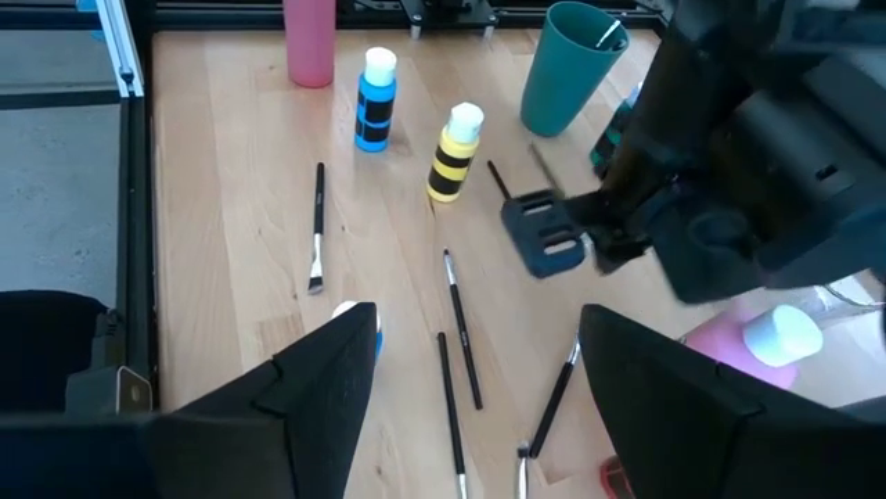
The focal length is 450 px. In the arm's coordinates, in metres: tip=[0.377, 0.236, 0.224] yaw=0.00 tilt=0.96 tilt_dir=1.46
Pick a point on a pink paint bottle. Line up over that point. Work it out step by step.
Pink paint bottle: at (302, 57)
Going straight down, the gripper lands at: (399, 467)
Offset right in the picture ≈ -0.125 m
Offset up in the picture ≈ 0.372 m
Picture right, in the arm's axes = (cos(yaw), sin(yaw)) = (cos(0.00), sin(0.00)) = (1.000, 0.000)
Picture up, in the arm's axes = (-sin(yaw), cos(yaw)) = (0.000, 1.000)
Move = offset right × picture right + offset up × picture up = -0.125 × (1.000, 0.000) + 0.372 × (0.000, 1.000) = (-0.125, 0.372) m
Goal = tip + move = (0.377, 0.236) + (-0.125, 0.372) = (0.252, 0.608) m
Distance to move = √((-0.125)² + 0.372²) = 0.392 m
Lined up already (within 0.02 m)? 0.392 ≥ 0.02, so no
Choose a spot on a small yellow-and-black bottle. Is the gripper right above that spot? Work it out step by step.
Small yellow-and-black bottle: at (460, 136)
Going straight down, the gripper lands at: (399, 467)
Offset right in the picture ≈ 0.030 m
Offset up in the picture ≈ 0.237 m
Picture right, in the arm's axes = (cos(yaw), sin(yaw)) = (cos(0.00), sin(0.00)) = (1.000, 0.000)
Picture up, in the arm's axes = (-sin(yaw), cos(yaw)) = (0.000, 1.000)
Move = offset right × picture right + offset up × picture up = 0.030 × (1.000, 0.000) + 0.237 × (0.000, 1.000) = (0.030, 0.237) m
Goal = tip + move = (0.377, 0.236) + (0.030, 0.237) = (0.407, 0.473) m
Distance to move = √(0.030² + 0.237²) = 0.239 m
Lined up (within 0.02 m)? 0.239 ≥ 0.02, so no
